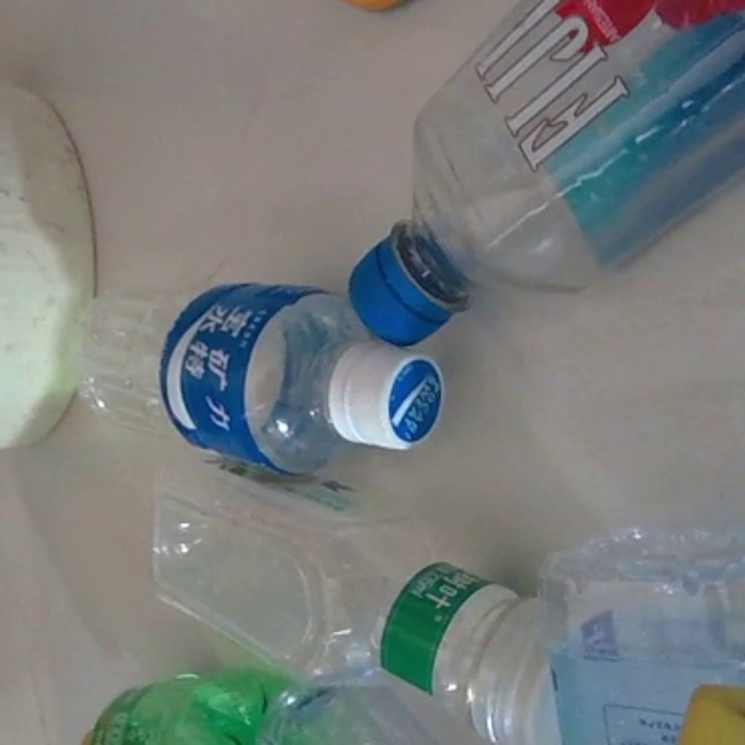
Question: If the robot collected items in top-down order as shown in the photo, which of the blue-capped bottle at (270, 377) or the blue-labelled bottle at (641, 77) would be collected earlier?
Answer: The blue-labelled bottle.

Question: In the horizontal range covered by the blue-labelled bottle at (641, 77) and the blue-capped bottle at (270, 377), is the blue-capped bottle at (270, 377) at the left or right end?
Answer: Left.

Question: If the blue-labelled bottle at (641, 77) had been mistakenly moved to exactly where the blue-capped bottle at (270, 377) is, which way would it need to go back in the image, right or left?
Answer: Right.

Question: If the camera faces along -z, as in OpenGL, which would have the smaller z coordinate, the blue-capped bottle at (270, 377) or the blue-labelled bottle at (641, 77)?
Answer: The blue-capped bottle.

